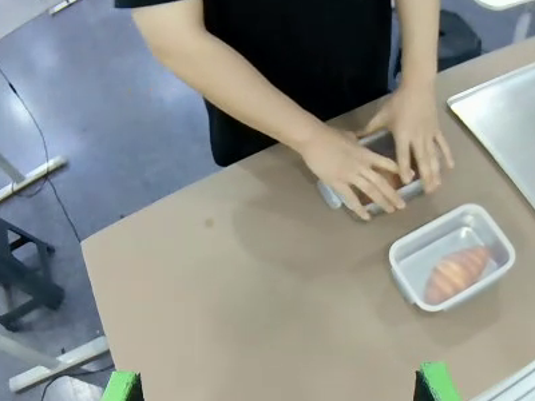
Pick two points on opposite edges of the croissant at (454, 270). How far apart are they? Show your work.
Physical span ~ 6.1 cm
Edge pixels: (445, 256), (465, 288)
Span in pixels = sqrt((465 - 445)**2 + (288 - 256)**2) = 38 px
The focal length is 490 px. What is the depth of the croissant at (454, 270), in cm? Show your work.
Distance from the camera = focal length * physical span / span in pixels = 490 * 6.1 / 38 = 78.7 cm
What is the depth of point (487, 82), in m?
0.941
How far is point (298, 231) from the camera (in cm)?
86.5
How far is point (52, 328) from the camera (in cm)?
187.6
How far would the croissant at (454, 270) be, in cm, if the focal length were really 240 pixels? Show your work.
Distance from the camera = focal length * physical span / span in pixels = 240 * 6.1 / 38 = 38.5 cm
